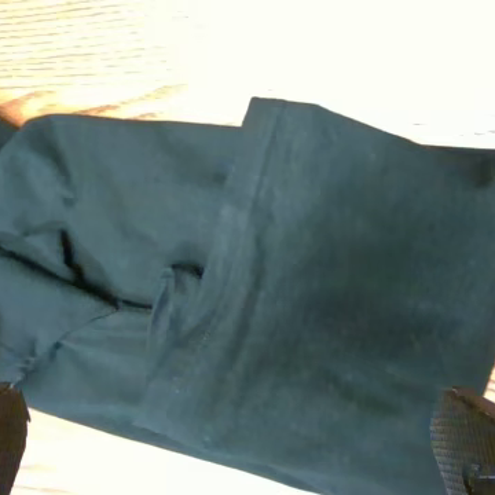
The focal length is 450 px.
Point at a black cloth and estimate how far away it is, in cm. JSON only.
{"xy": [224, 286], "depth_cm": 27.2}
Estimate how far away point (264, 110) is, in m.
0.248
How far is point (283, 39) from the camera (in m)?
0.239
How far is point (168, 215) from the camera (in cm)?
27.8
